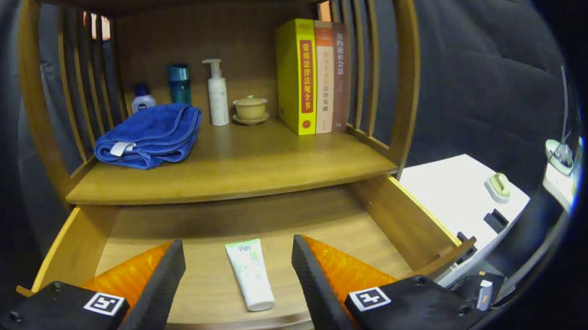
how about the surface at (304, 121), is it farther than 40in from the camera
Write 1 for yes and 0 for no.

0

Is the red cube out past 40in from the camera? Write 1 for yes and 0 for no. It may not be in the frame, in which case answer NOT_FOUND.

NOT_FOUND

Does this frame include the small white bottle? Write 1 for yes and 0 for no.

1

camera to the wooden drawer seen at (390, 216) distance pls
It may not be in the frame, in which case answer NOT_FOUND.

15.5in

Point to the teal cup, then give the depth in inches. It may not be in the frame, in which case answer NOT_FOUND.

(179, 83), 19.8in

